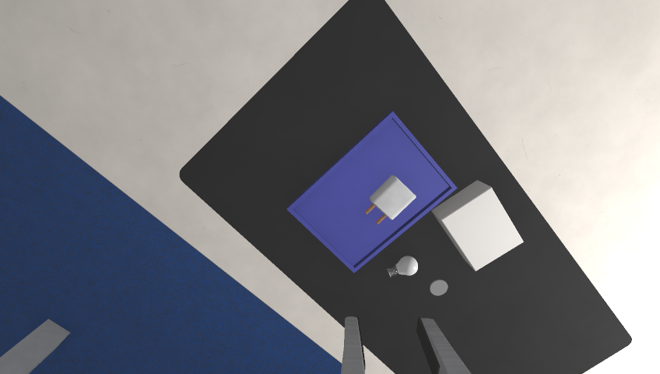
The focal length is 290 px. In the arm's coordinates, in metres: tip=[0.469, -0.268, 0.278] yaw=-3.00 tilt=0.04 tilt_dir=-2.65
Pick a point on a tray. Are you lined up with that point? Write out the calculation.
Tray: at (354, 187)
Where the gripper would land: (342, 177)
Offset right in the picture ≈ 0.012 m
Offset up in the picture ≈ -0.013 m
Picture right, in the arm's axes = (cos(yaw), sin(yaw)) = (cos(-3.00), sin(-3.00)) = (-0.990, -0.141)
Picture up, in the arm's axes = (-sin(yaw), cos(yaw)) = (0.141, -0.990)
Move = offset right × picture right + offset up × picture up = 0.012 × (-0.990, -0.141) + (-0.013) × (0.141, -0.990) = (-0.014, 0.011) m
New position = tip + move = (0.469, -0.268) + (-0.014, 0.011) = (0.455, -0.257) m
Distance to move = √((-0.014)² + 0.011²) = 0.018 m
Lined up (within 0.02 m)? 0.018 < 0.02, so yes
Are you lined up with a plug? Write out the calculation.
Plug: at (391, 198)
Where the gripper would land: (342, 177)
Offset right in the picture ≈ 0.054 m
Offset up in the picture ≈ -0.020 m
Picture right, in the arm's axes = (cos(yaw), sin(yaw)) = (cos(-3.00), sin(-3.00)) = (-0.990, -0.141)
Picture up, in the arm's axes = (-sin(yaw), cos(yaw)) = (0.141, -0.990)
Move = offset right × picture right + offset up × picture up = 0.054 × (-0.990, -0.141) + (-0.020) × (0.141, -0.990) = (-0.056, 0.012) m
New position = tip + move = (0.469, -0.268) + (-0.056, 0.012) = (0.413, -0.256) m
Distance to move = √((-0.056)² + 0.012²) = 0.057 m
Lined up (within 0.02 m)? 0.057 ≥ 0.02, so no
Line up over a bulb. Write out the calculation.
Bulb: at (404, 266)
Where the gripper would land: (342, 177)
Offset right in the picture ≈ 0.078 m
Offset up in the picture ≈ -0.107 m
Picture right, in the arm's axes = (cos(yaw), sin(yaw)) = (cos(-3.00), sin(-3.00)) = (-0.990, -0.141)
Picture up, in the arm's axes = (-sin(yaw), cos(yaw)) = (0.141, -0.990)
Move = offset right × picture right + offset up × picture up = 0.078 × (-0.990, -0.141) + (-0.107) × (0.141, -0.990) = (-0.092, 0.095) m
New position = tip + move = (0.469, -0.268) + (-0.092, 0.095) = (0.377, -0.173) m
Distance to move = √((-0.092)² + 0.095²) = 0.132 m
Lined up already (within 0.02 m)? 0.132 ≥ 0.02, so no
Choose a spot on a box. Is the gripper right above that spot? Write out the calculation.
Box: at (477, 224)
Where the gripper would land: (342, 177)
Offset right in the picture ≈ 0.153 m
Offset up in the picture ≈ -0.046 m
Picture right, in the arm's axes = (cos(yaw), sin(yaw)) = (cos(-3.00), sin(-3.00)) = (-0.990, -0.141)
Picture up, in the arm's axes = (-sin(yaw), cos(yaw)) = (0.141, -0.990)
Move = offset right × picture right + offset up × picture up = 0.153 × (-0.990, -0.141) + (-0.046) × (0.141, -0.990) = (-0.158, 0.024) m
New position = tip + move = (0.469, -0.268) + (-0.158, 0.024) = (0.311, -0.244) m
Distance to move = √((-0.158)² + 0.024²) = 0.160 m
Lined up (within 0.02 m)? 0.160 ≥ 0.02, so no
